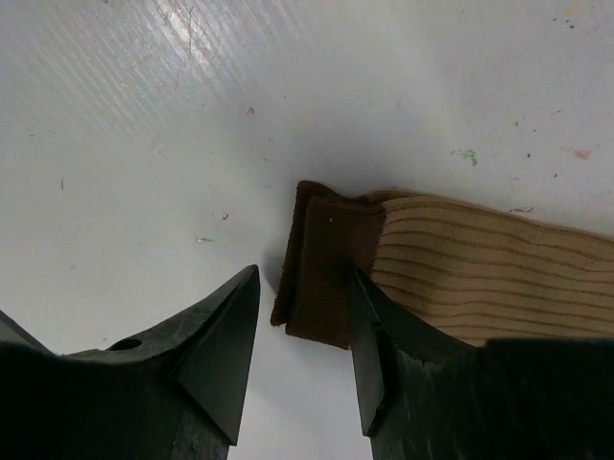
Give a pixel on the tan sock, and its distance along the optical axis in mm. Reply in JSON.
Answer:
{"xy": [480, 277], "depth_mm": 150}

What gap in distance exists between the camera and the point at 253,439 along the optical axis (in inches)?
8.30

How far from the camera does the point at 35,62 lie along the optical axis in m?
0.127

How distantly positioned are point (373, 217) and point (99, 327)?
14.1 cm

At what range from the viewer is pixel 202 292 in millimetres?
166

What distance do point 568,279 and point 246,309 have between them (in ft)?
0.419

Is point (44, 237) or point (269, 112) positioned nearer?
point (269, 112)

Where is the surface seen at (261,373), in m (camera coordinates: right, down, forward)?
(-0.027, 0.072, 0.187)

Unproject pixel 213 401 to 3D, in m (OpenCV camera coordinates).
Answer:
(-0.024, 0.040, 0.088)

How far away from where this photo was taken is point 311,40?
12.0 centimetres

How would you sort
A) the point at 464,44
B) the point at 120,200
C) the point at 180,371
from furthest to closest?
1. the point at 120,200
2. the point at 464,44
3. the point at 180,371

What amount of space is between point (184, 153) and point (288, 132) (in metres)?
0.039

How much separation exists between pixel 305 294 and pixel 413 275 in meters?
0.044

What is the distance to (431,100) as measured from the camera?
12.7 cm

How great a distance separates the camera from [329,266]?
0.147 meters

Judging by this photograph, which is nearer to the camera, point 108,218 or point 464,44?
point 464,44

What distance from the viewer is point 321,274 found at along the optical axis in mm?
148

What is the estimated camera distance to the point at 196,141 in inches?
5.37
